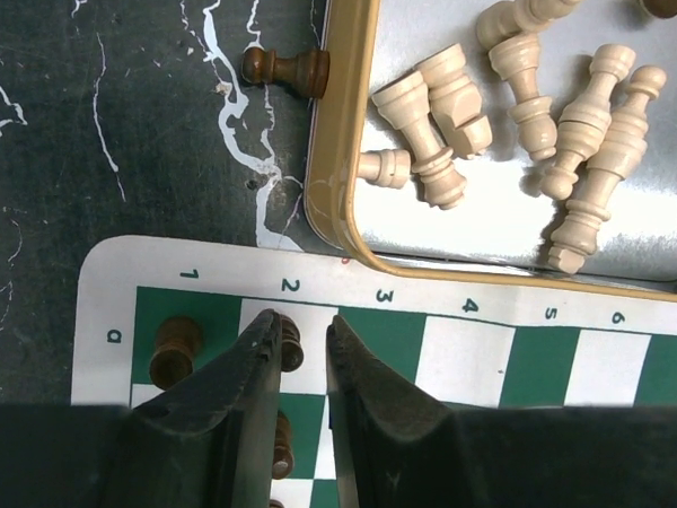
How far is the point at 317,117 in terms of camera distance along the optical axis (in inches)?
6.82

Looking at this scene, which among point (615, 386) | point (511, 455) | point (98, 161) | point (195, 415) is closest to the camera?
point (511, 455)

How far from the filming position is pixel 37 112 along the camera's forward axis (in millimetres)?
154

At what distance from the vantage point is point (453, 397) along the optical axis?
0.205 meters

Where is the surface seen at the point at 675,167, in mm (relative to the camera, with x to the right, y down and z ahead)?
(141, -36, 212)

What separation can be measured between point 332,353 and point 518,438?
88 mm

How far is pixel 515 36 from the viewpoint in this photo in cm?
17.2

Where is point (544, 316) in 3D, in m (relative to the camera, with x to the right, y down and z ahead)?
(0.086, 0.026, 0.209)

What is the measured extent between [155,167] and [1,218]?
53 millimetres

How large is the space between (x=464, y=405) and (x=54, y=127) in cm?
18.8

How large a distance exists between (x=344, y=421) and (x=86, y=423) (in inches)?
2.29

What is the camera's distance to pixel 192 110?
166 millimetres

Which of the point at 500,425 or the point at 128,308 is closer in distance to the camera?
the point at 500,425

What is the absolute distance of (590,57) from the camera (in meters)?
0.192

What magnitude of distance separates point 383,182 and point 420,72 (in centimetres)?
3.7

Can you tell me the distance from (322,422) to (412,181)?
0.101 metres

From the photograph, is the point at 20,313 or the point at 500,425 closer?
the point at 500,425

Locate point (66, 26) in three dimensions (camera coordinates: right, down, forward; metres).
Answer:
(-0.088, -0.073, 0.152)

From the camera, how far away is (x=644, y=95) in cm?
18.7

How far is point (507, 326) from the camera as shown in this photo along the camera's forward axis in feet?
0.673

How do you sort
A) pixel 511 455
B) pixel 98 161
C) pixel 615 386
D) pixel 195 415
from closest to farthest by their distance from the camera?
pixel 511 455 < pixel 195 415 < pixel 98 161 < pixel 615 386

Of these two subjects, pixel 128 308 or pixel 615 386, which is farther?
pixel 615 386

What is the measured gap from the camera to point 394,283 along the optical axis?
0.191 meters
